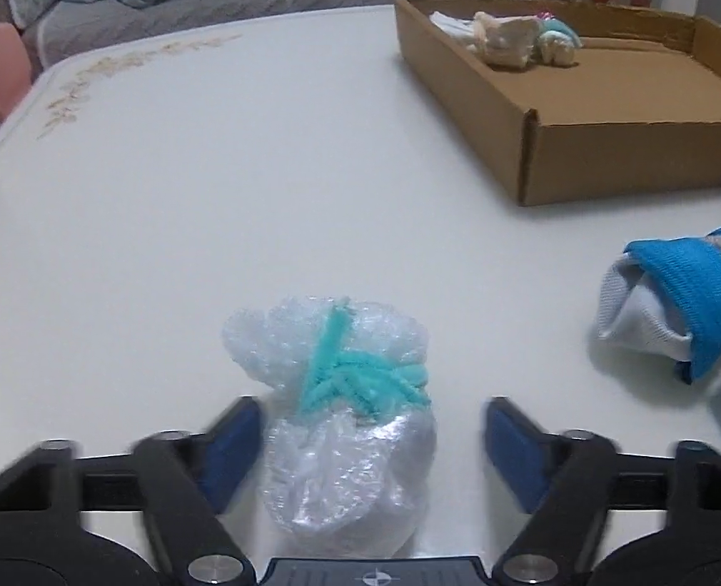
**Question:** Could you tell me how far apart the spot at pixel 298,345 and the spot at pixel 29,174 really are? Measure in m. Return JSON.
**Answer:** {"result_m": 0.270}

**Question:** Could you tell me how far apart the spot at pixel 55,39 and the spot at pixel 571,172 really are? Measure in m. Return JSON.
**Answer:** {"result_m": 1.122}

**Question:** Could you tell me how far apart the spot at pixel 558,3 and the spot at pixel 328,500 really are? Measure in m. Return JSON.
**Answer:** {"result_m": 0.442}

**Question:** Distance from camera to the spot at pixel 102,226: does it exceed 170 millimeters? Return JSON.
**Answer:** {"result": true}

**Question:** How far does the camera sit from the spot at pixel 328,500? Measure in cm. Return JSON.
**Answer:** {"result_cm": 10.6}

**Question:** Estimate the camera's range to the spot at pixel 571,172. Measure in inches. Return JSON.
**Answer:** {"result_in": 9.2}

